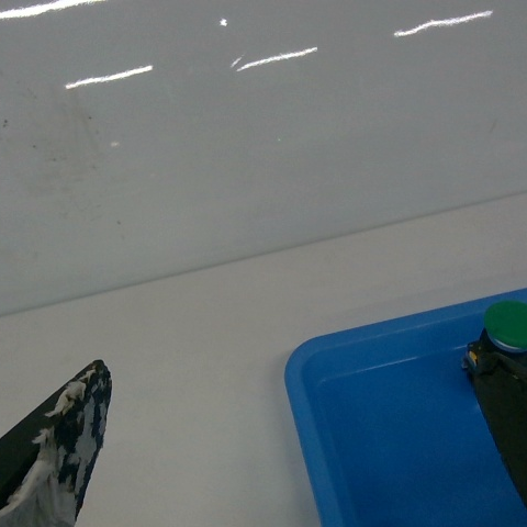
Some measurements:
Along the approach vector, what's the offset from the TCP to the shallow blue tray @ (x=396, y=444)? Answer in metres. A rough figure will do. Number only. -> 0.14
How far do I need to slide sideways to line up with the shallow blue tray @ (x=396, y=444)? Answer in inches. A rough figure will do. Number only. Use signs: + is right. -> 4
